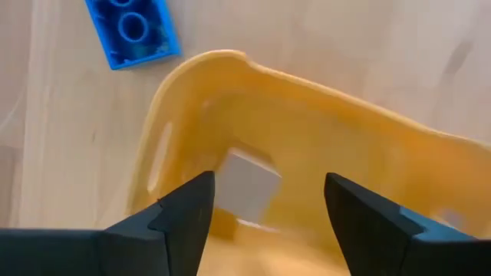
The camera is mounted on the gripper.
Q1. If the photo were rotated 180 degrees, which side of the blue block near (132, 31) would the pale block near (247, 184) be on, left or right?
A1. left

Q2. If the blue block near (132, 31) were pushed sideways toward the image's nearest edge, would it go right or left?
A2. left

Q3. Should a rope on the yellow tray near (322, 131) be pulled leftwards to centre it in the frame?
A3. yes

